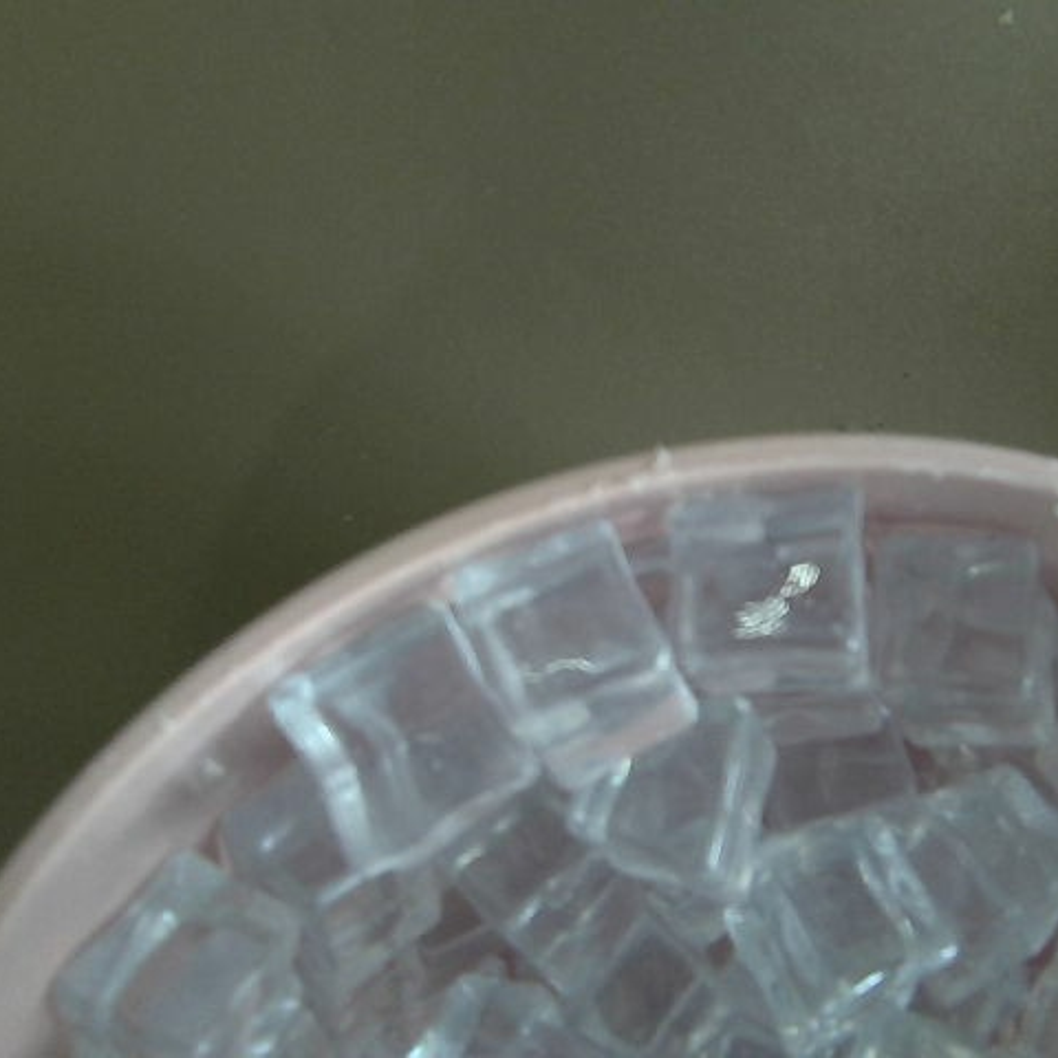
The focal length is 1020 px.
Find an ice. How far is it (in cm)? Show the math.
Position in the image: (569, 640)
Edge pixels: (497, 689), (652, 614)
Size in the image = sqrt((652 - 497)^2 + (689 - 614)^2) = 172 px
Real size ≈ 2.0 cm
Distance = focal length * real size / size in the image = 1020 * 2.0 / 172 = 11.9 cm
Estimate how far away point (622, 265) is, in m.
0.20
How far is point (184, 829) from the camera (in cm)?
12.7
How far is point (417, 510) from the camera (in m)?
0.20
